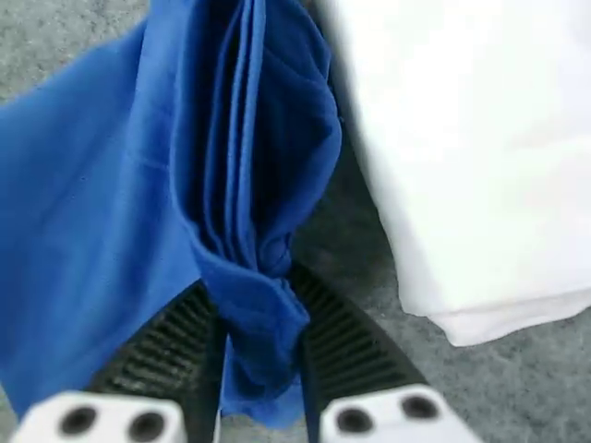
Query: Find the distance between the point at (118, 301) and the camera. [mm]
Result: 148 millimeters
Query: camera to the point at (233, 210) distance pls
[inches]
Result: 4.1 inches
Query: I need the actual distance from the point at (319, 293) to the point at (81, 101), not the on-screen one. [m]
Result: 0.104 meters
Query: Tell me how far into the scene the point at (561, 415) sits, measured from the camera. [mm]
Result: 148 millimeters
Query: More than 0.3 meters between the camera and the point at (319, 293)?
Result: no
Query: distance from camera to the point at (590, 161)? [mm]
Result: 126 millimeters
